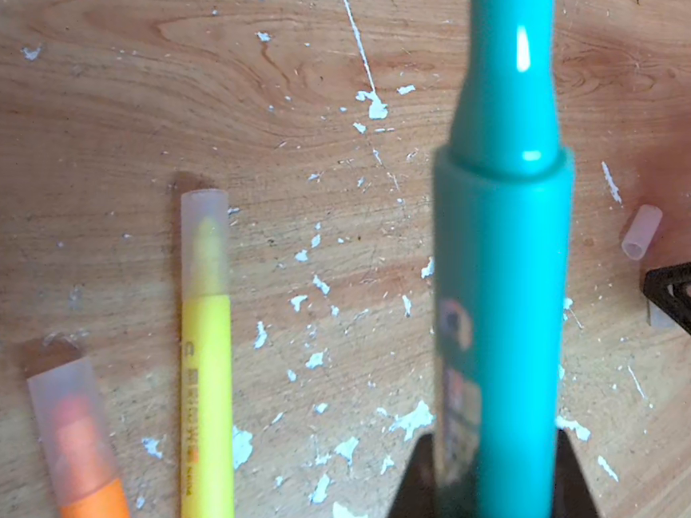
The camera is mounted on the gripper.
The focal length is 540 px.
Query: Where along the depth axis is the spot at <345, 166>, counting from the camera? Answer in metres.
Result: 0.245 m
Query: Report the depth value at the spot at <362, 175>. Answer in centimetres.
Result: 24.8 cm
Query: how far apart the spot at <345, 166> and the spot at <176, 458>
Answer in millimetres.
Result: 117 mm
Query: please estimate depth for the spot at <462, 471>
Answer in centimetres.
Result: 6.9 cm
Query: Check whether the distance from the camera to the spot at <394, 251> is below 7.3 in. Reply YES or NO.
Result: NO
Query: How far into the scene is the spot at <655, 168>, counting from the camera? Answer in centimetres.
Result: 34.7 cm
